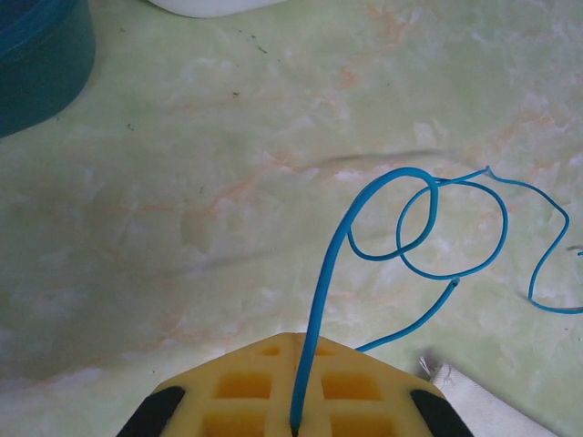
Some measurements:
Measured from the camera, the spot at (463, 286) is 0.201 m away.
In camera coordinates, the spot at (291, 368) has a depth of 0.072 m.
Between the spot at (569, 145) and the spot at (237, 240), the one lying at greater depth is the spot at (569, 145).
